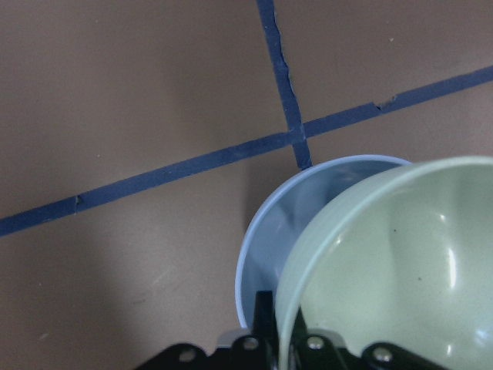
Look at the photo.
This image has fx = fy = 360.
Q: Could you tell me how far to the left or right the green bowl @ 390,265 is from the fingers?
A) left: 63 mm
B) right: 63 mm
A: B
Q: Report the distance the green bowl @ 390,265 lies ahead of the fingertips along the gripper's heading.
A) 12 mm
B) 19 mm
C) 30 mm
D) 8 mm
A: C
